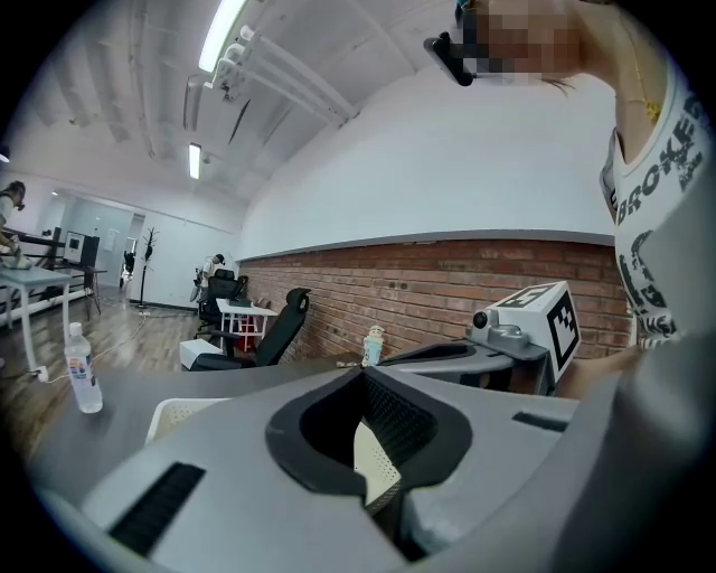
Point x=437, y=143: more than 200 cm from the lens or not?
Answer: No.
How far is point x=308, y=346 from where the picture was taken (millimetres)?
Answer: 1339 mm.
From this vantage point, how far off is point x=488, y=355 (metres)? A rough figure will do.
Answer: 0.13 m.
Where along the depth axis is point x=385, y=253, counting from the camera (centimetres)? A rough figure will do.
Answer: 98 cm.
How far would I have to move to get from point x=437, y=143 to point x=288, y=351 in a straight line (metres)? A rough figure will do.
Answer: 2.00 m.
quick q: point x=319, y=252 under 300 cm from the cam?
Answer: Yes.
